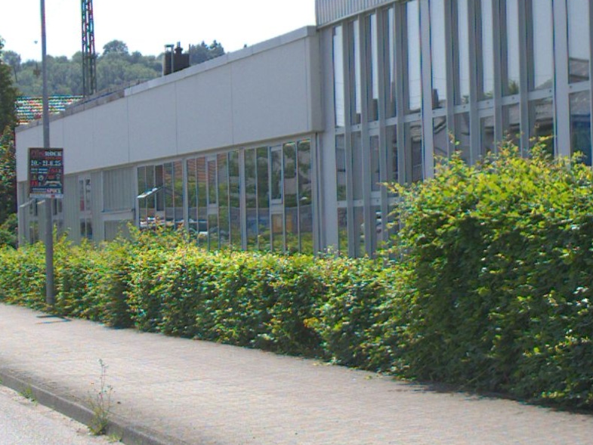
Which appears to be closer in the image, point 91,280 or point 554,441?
point 554,441

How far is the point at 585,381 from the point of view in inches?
720

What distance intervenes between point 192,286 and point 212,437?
15940mm

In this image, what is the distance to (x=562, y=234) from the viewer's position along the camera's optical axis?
733 inches

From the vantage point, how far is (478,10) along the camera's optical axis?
3125 cm

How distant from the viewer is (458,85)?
32185 mm

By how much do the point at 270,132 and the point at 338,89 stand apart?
4607 mm

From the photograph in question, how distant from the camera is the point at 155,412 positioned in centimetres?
2033

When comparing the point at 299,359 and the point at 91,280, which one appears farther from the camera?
the point at 91,280

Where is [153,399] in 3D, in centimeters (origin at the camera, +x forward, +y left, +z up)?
(2170, 120, -148)

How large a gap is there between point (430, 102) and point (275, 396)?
1271 centimetres

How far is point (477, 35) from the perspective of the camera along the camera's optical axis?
3123 centimetres

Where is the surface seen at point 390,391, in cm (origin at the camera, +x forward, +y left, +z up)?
(2094, -76, -136)

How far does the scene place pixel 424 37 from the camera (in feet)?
110

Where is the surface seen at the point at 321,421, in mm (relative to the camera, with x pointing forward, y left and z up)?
(18663, -182, -1423)

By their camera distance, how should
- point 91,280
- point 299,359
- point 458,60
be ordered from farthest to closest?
point 91,280
point 458,60
point 299,359

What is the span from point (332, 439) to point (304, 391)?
4.53 m

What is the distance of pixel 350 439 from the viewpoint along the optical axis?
16915mm

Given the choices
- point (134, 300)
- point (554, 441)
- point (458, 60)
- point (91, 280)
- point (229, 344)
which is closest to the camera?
point (554, 441)

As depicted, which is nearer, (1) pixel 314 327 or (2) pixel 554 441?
(2) pixel 554 441

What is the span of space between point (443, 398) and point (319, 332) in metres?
6.69

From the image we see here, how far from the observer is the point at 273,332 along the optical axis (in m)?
28.9

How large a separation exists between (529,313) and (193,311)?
14318 millimetres
